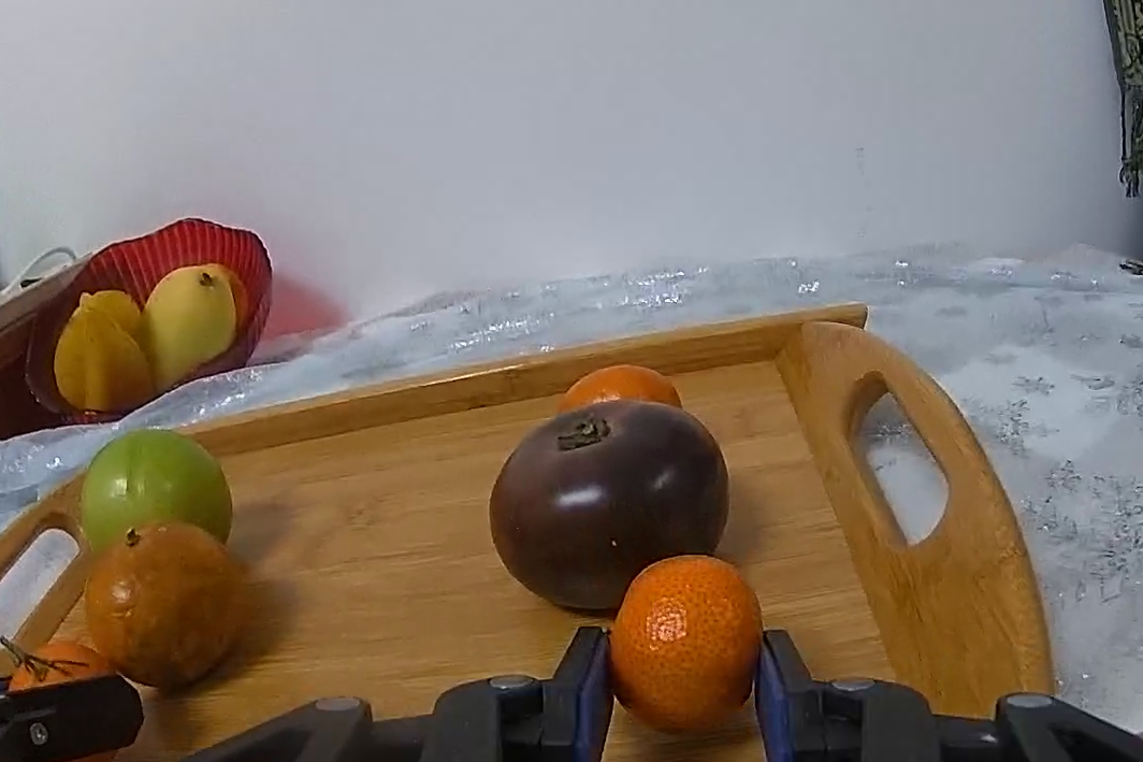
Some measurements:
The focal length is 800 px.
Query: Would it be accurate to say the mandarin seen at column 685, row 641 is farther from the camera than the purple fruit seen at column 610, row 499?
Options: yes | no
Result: no
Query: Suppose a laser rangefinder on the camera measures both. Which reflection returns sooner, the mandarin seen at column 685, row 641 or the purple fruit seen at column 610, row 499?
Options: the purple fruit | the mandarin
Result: the mandarin
